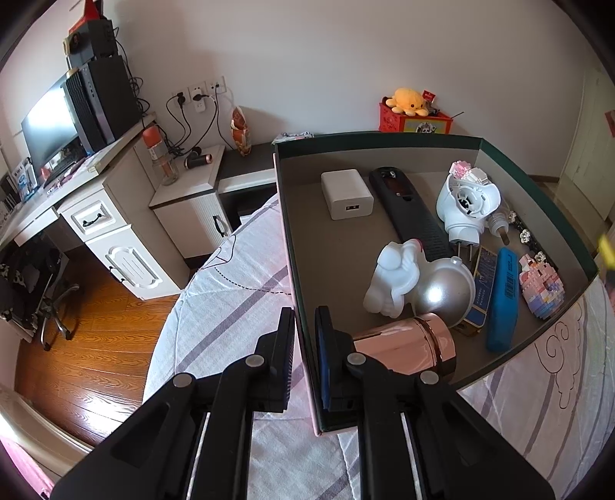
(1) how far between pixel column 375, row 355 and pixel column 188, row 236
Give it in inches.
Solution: 41.3 in
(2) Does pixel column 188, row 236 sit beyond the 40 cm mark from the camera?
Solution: yes
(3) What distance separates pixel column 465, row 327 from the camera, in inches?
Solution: 5.1 in
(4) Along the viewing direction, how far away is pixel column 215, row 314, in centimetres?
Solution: 16.8 cm
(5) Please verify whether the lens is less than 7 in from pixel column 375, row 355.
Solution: yes
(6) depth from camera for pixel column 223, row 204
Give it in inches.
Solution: 35.8 in
